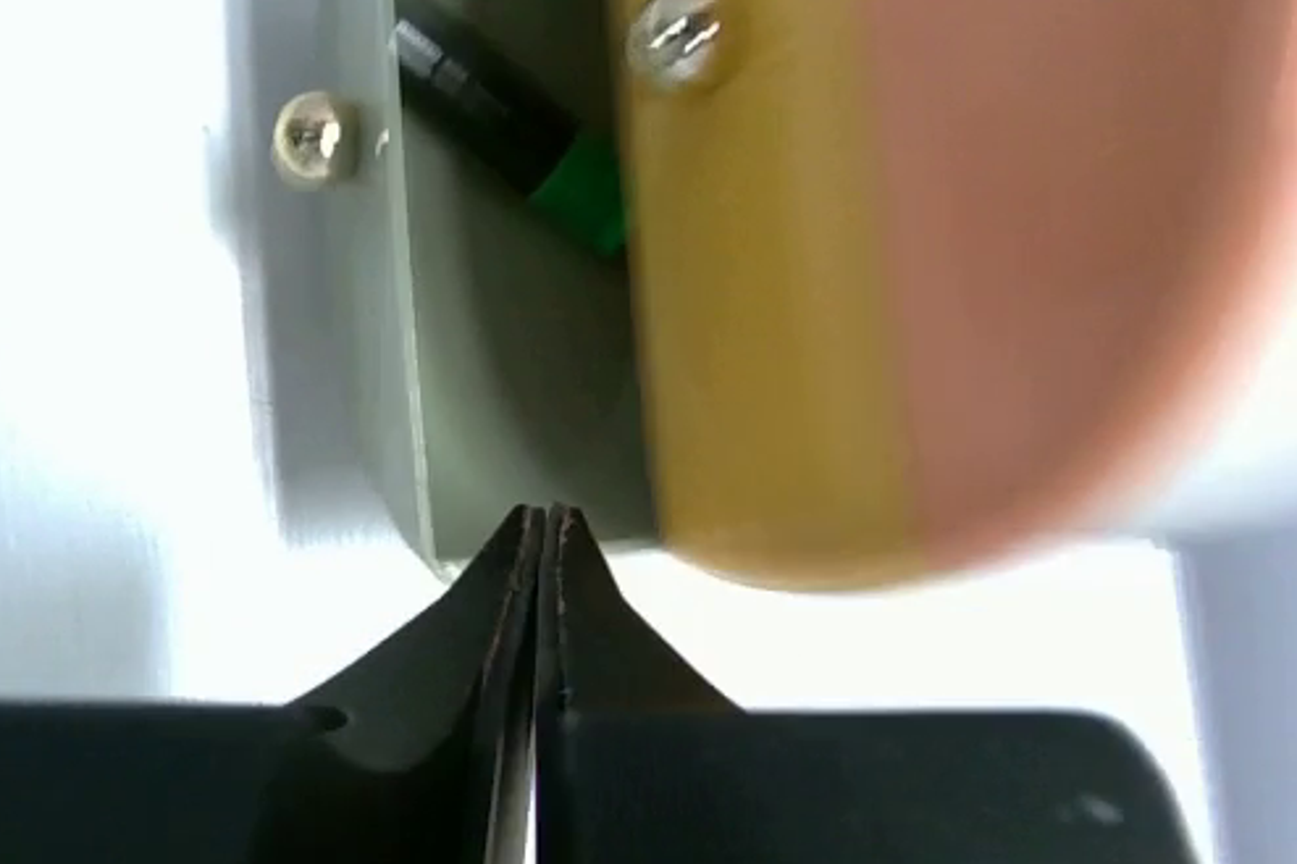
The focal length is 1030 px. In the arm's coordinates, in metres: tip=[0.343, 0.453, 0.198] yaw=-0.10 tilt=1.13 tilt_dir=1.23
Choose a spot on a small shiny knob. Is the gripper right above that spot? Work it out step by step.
Small shiny knob: at (673, 48)
Where the gripper would land: (299, 569)
Offset right in the picture ≈ 0.039 m
Offset up in the picture ≈ 0.101 m
Picture right, in the arm's axes = (cos(yaw), sin(yaw)) = (cos(-0.10), sin(-0.10)) = (0.995, -0.100)
Picture up, in the arm's axes = (-sin(yaw), cos(yaw)) = (0.100, 0.995)
Move = offset right × picture right + offset up × picture up = 0.039 × (0.995, -0.100) + 0.101 × (0.100, 0.995) = (0.049, 0.097) m
Goal = tip + move = (0.343, 0.453) + (0.049, 0.097) = (0.392, 0.550) m
Length of the move = √(0.049² + 0.097²) = 0.109 m
Lined up (within 0.02 m)? 0.109 ≥ 0.02, so no
